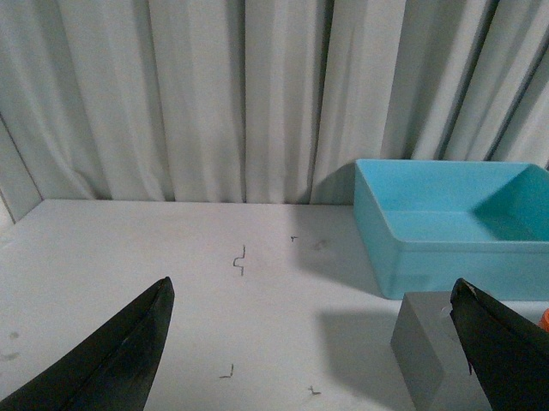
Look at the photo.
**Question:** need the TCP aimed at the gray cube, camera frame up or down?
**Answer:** down

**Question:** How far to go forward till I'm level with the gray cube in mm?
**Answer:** 125

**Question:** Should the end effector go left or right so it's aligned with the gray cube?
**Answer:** right

